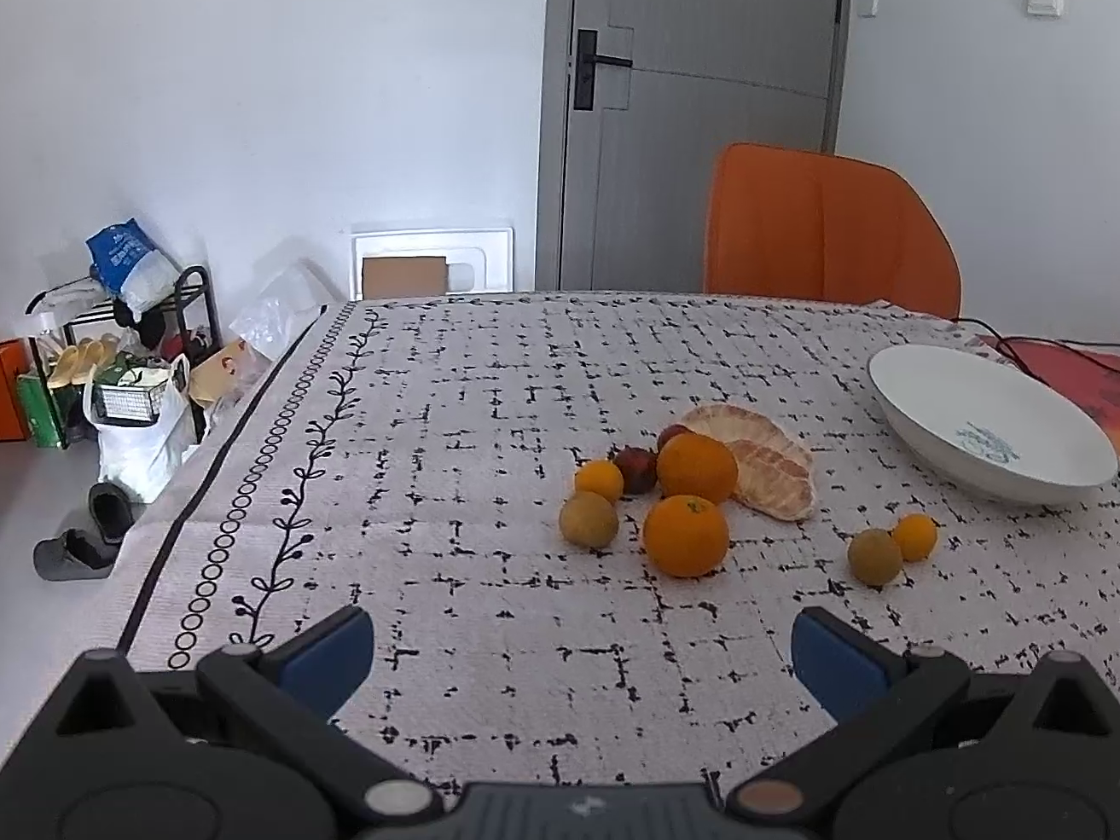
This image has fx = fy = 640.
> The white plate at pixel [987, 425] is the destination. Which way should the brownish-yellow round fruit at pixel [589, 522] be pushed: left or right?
right
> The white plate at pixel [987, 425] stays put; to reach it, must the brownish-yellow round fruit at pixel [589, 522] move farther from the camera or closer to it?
farther
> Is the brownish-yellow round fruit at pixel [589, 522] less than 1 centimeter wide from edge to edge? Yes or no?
no
